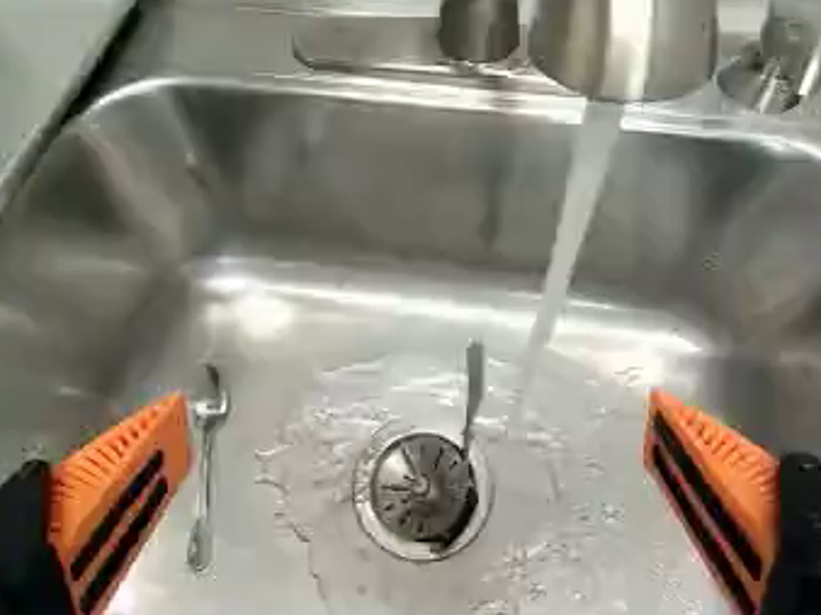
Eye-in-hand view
Not the length, the width: how wide is the drain at (421,487), in millimeters? Answer in JSON. -> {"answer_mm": 111}
